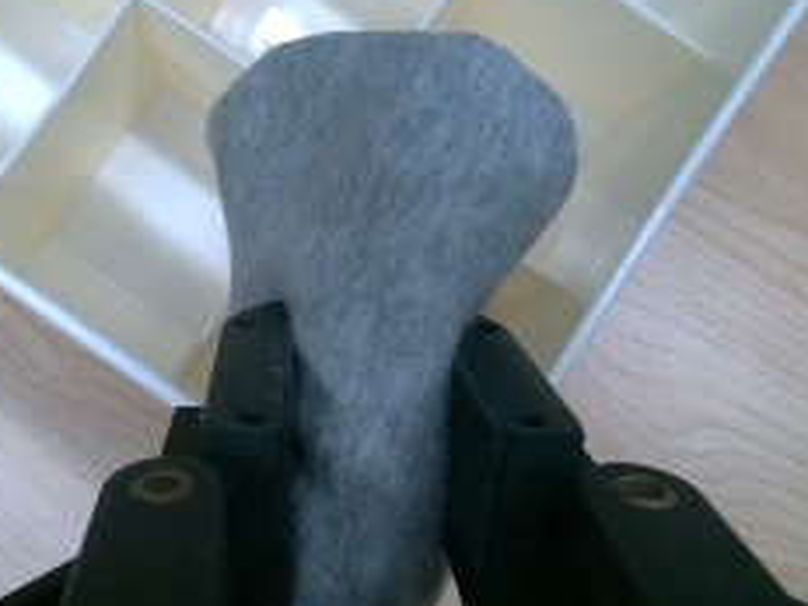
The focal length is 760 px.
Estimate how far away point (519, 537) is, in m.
0.08
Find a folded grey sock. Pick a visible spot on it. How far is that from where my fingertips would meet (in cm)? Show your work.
Where the fingertips would meet: pixel (356, 387), depth: about 11.2 cm
Folded grey sock: pixel (379, 292), depth: about 8.6 cm
Ahead = object depth - fingertip depth = 8.6 - 11.2 = -2.6 cm
Right of the fingertips: about 0.1 cm
Down from the fingertips: about -1.2 cm
Straight-line distance = sqrt(ahead^2 + right^2 + down^2) = sqrt((-2.6)^2 + 0.1^2 + (-1.2)^2) = 2.9 cm
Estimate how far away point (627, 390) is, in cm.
21.7
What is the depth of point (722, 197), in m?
0.22
